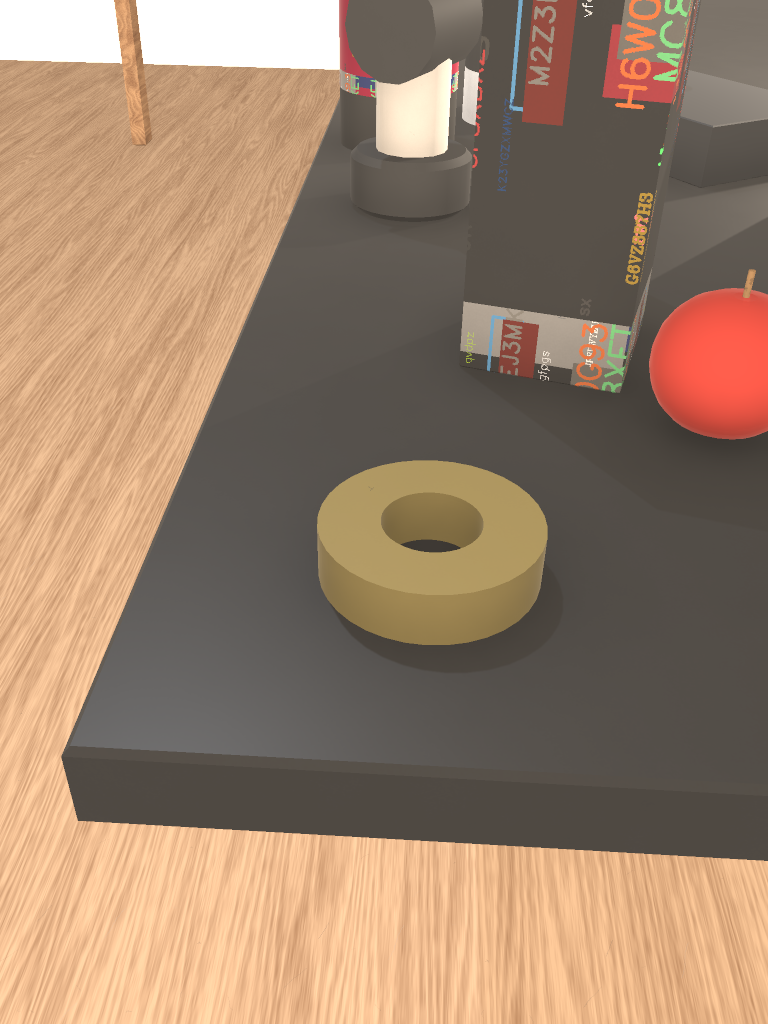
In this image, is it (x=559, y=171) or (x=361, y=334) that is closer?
(x=559, y=171)

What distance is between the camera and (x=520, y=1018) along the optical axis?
93.3 cm

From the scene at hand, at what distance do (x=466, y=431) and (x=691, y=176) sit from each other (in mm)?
384

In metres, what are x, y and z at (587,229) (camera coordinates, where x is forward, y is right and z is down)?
(0.377, 0.080, -0.111)

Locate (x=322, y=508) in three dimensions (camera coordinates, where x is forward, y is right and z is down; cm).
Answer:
(30.4, -1.9, -0.1)

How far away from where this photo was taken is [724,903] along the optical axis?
3.404ft

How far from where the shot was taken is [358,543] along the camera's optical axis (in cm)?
28.9

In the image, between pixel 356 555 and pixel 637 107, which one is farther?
pixel 637 107

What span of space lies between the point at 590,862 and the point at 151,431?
114.9cm

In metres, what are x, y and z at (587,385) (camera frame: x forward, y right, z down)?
(0.413, 0.087, -0.054)

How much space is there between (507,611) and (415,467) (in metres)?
0.066

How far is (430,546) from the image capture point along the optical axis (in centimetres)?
32.0

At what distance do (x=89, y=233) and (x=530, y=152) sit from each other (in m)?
2.601

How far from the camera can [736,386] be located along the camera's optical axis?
347 mm

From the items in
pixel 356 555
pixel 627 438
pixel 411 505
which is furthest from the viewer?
pixel 627 438

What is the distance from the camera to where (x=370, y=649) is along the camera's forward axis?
0.279 metres

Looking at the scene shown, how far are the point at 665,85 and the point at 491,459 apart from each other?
14.6cm

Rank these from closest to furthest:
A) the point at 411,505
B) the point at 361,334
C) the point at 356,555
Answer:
the point at 356,555
the point at 411,505
the point at 361,334

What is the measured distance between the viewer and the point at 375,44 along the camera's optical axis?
0.543m

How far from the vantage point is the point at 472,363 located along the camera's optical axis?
1.397 ft

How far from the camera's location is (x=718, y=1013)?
37.01 inches

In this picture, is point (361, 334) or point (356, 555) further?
point (361, 334)

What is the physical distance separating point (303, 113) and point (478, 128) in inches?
152.70
